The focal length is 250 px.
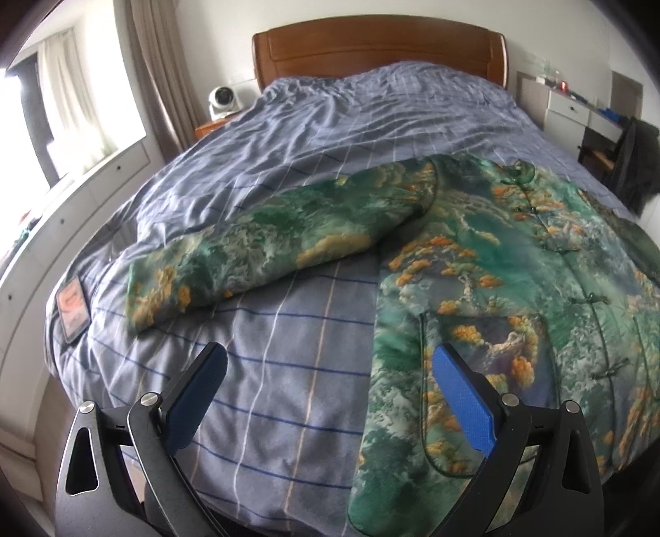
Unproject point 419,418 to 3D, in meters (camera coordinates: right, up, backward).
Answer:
(0.066, -0.105, -0.156)

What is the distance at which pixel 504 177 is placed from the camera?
0.379 meters

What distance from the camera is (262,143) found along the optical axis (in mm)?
661

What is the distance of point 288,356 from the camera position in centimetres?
22.3

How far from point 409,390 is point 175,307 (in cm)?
25.6

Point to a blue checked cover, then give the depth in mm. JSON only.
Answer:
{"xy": [330, 136], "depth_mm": 624}

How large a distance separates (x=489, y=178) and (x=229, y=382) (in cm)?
51.6

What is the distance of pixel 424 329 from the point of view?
0.207 metres

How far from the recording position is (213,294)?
0.263 meters

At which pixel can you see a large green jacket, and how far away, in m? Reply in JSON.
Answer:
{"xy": [515, 289], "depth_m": 0.219}

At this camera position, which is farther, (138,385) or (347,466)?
(138,385)

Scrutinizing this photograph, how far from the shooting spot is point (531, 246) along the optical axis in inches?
10.13

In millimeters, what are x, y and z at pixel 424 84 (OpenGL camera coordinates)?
(517, 1022, -1024)

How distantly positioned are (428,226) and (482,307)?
132 mm

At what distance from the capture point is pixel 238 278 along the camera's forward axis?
0.874 feet

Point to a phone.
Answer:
(72, 307)

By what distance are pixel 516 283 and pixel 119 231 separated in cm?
78.7

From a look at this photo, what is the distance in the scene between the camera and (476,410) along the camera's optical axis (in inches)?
2.53

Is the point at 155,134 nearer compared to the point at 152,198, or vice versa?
the point at 152,198

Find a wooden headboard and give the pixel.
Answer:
(379, 45)

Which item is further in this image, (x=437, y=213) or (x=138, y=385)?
(x=437, y=213)
